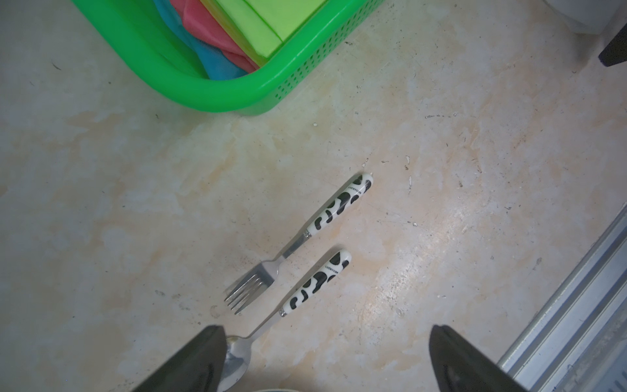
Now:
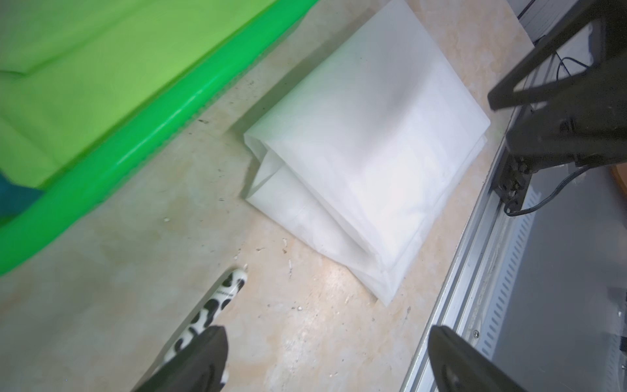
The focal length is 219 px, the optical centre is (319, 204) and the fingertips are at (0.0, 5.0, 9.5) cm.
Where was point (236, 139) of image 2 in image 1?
[373, 59]
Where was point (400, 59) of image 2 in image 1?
out of view
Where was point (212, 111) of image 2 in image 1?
[356, 34]
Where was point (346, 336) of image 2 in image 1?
[459, 265]
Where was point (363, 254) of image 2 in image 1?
[490, 186]
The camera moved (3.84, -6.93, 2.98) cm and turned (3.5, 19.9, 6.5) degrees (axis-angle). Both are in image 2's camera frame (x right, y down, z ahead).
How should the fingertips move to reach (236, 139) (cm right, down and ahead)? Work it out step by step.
In image 1: (373, 59)
Lens distortion: small, but non-square pixels can throw off triangulation
Depth by eye ≈ 21.0 cm
Right of the camera ≈ -8.0 cm
Down from the camera ≈ -5.8 cm
From the fingertips = (right, down, depth) - fingertips = (-8.0, -5.8, 21.0) - (0.0, 5.0, 9.5) = (-8.0, -10.8, 11.5) cm
Would the fingertips close on that exact spot? no
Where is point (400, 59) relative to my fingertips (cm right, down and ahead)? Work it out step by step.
In image 1: out of view, so can't triangulate
Depth by eye ≈ 24.1 cm
Right of the camera ≈ 9.0 cm
Down from the camera ≈ -15.0 cm
From the fingertips = (right, down, depth) - fingertips = (9.0, -15.0, 24.1) - (0.0, 5.0, 9.5) = (9.0, -20.0, 14.6) cm
Would the fingertips close on that exact spot? no
